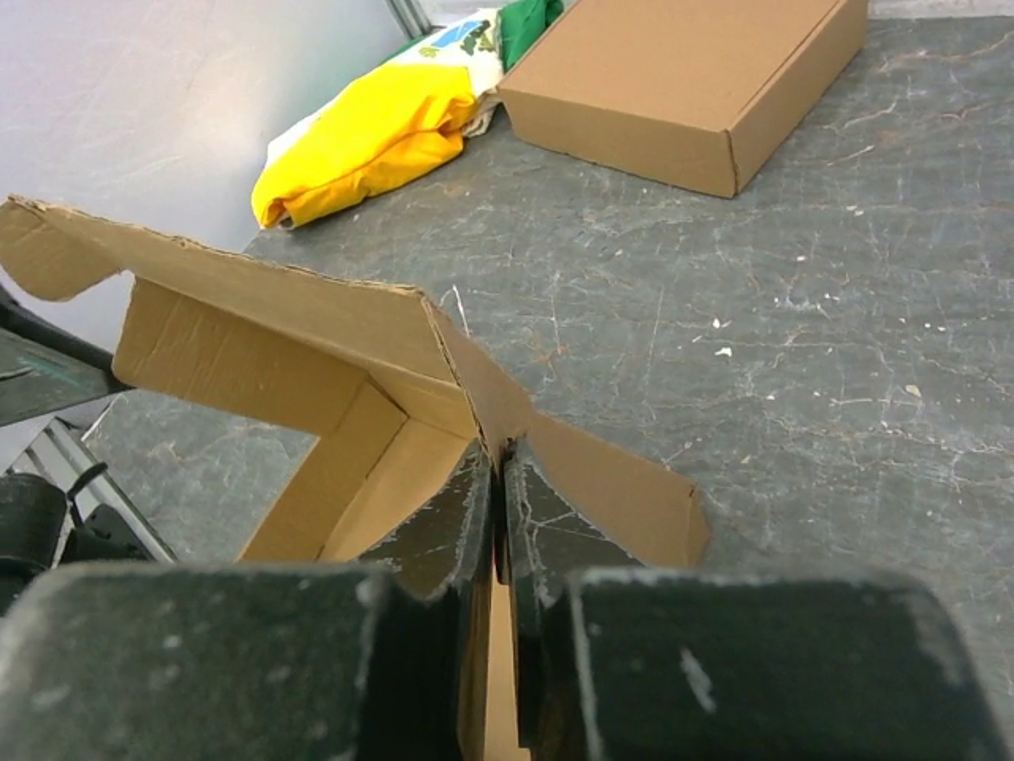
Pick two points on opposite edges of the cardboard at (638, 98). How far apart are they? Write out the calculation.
Actual size ≈ 27.6 cm
Opposite edges: (503, 98), (816, 98)
Apparent size = 816 - 503 = 313 px
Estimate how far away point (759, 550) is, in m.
0.346
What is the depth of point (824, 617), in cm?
3.3
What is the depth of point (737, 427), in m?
0.388
